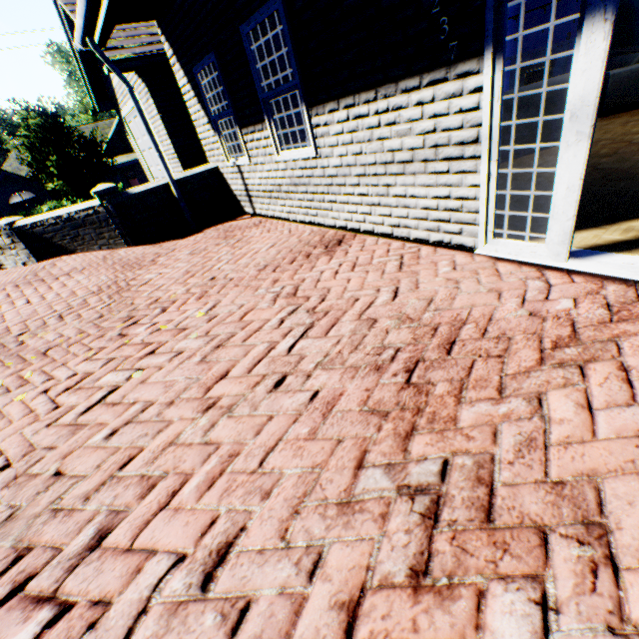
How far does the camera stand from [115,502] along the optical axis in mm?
1741

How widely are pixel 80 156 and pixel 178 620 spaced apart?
2007cm

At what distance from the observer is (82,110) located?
64.6 meters

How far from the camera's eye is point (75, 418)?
2.40m

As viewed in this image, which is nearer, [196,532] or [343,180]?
[196,532]

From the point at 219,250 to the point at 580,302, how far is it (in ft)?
15.3

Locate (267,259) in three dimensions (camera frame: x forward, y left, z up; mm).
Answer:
(4402, 722, 832)

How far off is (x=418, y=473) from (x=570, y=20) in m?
12.4

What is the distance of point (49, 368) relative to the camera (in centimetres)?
308

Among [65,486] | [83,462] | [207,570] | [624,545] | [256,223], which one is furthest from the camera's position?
[256,223]

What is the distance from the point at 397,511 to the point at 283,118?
5241 mm

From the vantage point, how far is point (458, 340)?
7.31ft

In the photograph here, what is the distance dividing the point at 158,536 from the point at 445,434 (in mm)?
1507

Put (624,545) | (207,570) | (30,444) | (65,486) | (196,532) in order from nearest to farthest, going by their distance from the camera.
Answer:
1. (624,545)
2. (207,570)
3. (196,532)
4. (65,486)
5. (30,444)

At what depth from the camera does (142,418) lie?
2.25 meters

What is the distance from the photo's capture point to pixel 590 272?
240 centimetres

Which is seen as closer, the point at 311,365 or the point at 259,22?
the point at 311,365

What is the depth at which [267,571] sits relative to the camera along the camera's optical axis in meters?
1.32

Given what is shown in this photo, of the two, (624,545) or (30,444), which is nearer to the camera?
(624,545)

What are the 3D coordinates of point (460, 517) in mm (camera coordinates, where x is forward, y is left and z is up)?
(1336, -591, -829)

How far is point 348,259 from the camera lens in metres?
3.81

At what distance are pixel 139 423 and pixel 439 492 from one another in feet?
6.40

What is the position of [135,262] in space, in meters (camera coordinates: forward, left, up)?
(5.57, 3.21, 1.00)
